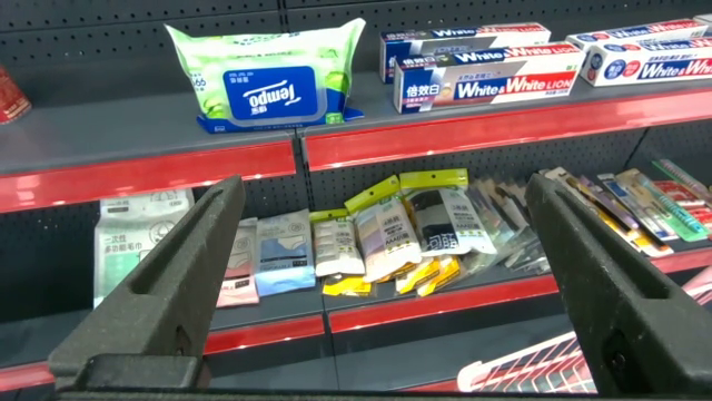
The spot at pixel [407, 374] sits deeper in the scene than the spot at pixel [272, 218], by 15.5 centimetres.
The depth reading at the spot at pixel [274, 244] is 78.7 centimetres.
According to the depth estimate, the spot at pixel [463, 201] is 78.5 centimetres from the camera.
